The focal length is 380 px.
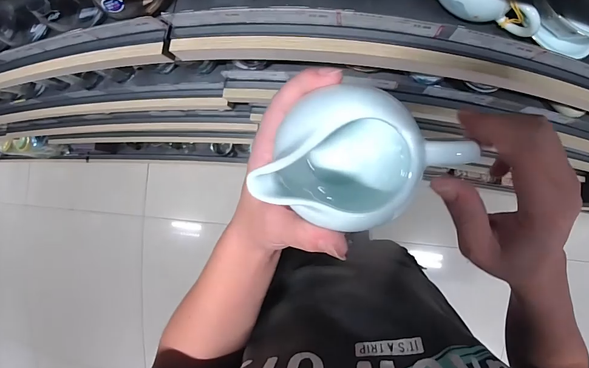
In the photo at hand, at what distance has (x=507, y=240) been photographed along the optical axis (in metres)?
0.196

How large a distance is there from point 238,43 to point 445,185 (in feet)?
0.877

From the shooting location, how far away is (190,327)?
32.9 cm

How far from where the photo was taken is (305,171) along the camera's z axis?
0.243m

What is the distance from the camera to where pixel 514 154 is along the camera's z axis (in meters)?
0.173

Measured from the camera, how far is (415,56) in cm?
33.5

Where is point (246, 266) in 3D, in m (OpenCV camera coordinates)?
(-0.040, 0.067, 0.300)

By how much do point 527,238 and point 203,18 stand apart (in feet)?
1.176

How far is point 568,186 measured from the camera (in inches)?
6.83

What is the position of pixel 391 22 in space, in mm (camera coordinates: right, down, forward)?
(86, -153, 318)

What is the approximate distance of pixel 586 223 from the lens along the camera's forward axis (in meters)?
1.210

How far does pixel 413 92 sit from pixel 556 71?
0.230 m

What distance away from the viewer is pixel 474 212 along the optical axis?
19.6 cm

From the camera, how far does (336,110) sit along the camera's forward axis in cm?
17.5

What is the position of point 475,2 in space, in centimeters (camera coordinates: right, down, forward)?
(15.7, -17.1, 28.3)
